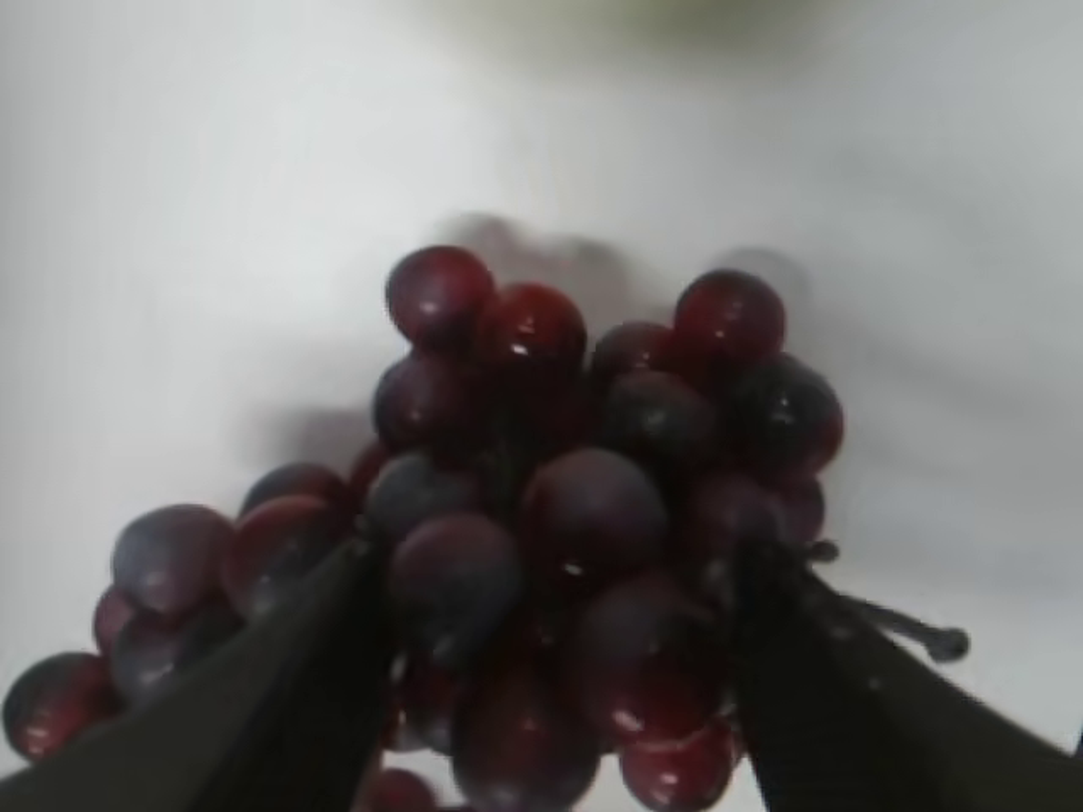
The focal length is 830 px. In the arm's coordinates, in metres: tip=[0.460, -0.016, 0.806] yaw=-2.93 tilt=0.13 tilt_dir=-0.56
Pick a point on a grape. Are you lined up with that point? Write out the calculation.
Grape: pixel (559, 476)
Going straight down, the gripper lands at: (561, 606)
Offset right in the picture ≈ -0.001 m
Offset up in the picture ≈ 0.021 m
Picture right, in the arm's axes = (cos(yaw), sin(yaw)) = (cos(-2.93), sin(-2.93)) = (-0.978, -0.210)
Picture up, in the arm's axes = (-sin(yaw), cos(yaw)) = (0.210, -0.978)
Move = offset right * picture right + offset up * picture up = -0.001 * (-0.978, -0.210) + 0.021 * (0.210, -0.978) = (0.005, -0.020) m
Target = tip + move = (0.460, -0.016) + (0.005, -0.020) = (0.465, -0.036) m
Distance to move = sqrt(0.005^2 + (-0.020)^2) = 0.021 m
Lined up (within 0.02 m)? 0.021 >= 0.02, so no
